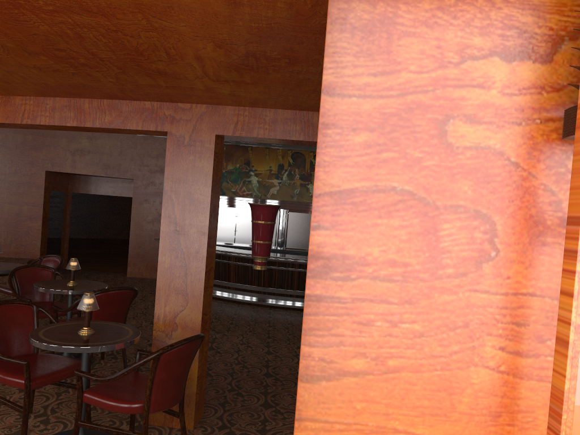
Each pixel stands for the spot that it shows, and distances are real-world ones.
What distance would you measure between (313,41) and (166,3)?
1.90ft

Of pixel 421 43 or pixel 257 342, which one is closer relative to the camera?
pixel 421 43

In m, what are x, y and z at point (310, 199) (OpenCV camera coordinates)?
(0.52, -0.64, 12.97)

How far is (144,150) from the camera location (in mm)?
12534

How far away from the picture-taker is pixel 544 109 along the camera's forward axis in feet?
3.03

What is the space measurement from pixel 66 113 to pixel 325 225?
127 inches

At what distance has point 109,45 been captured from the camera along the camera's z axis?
2.26 meters

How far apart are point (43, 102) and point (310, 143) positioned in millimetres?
1955

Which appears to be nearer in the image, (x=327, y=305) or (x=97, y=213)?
(x=327, y=305)

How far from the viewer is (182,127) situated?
11.3 ft

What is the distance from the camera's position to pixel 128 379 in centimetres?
312

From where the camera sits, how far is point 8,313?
339cm

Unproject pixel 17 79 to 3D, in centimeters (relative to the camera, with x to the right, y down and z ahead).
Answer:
(-168, -90, 310)

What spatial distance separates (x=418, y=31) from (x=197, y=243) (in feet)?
8.94

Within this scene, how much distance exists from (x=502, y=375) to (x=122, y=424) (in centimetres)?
319

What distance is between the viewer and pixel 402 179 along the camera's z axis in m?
0.93

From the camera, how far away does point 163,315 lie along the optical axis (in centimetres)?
349

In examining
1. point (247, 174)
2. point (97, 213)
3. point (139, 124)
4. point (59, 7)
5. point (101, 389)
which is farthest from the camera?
point (97, 213)

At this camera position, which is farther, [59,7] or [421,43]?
[59,7]

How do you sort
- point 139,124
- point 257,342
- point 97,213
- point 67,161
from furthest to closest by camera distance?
point 97,213, point 67,161, point 257,342, point 139,124

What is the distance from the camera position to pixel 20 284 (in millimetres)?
4961

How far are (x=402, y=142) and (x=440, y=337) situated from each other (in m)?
0.37

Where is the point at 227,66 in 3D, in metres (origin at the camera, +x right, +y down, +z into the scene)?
(-0.31, -0.77, 2.45)
